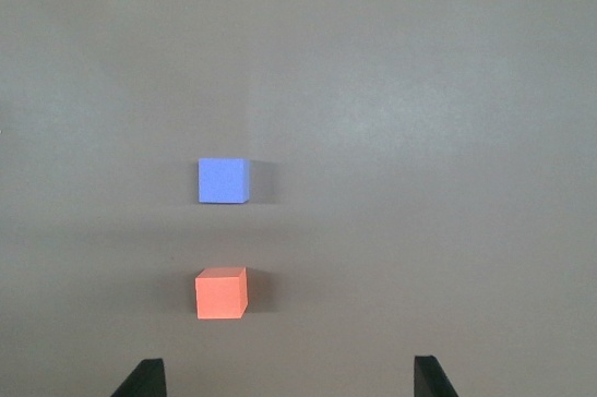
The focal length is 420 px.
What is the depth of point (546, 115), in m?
0.62
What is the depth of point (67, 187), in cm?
63.3
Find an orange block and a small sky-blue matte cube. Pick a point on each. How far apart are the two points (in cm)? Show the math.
Orange block: pixel (222, 286), depth ≈ 58.9 cm
Small sky-blue matte cube: pixel (224, 177), depth ≈ 56.8 cm
Difference across the image ≈ 15.1 cm
Depth difference = 58.9 − 56.8 = 2.1 cm
Straight-line distance = √(difference across the image² + depth difference²) = √(15.1² + 2.1²) = 15.2 cm
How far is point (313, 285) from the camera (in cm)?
65.2
